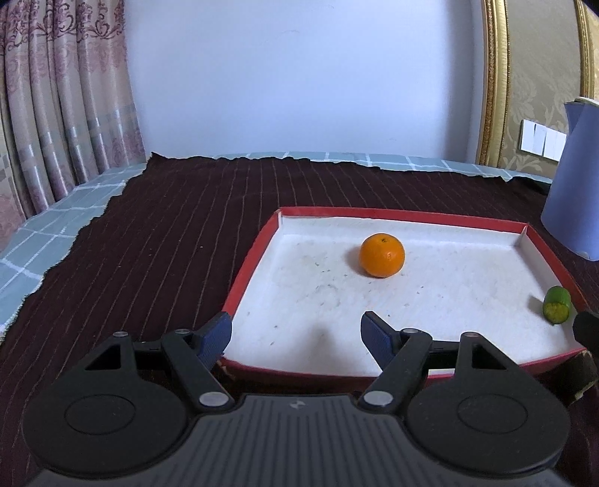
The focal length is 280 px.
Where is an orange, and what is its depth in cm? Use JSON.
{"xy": [381, 251], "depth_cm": 24.0}
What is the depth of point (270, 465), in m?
0.04
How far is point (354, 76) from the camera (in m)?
0.69
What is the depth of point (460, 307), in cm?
21.2
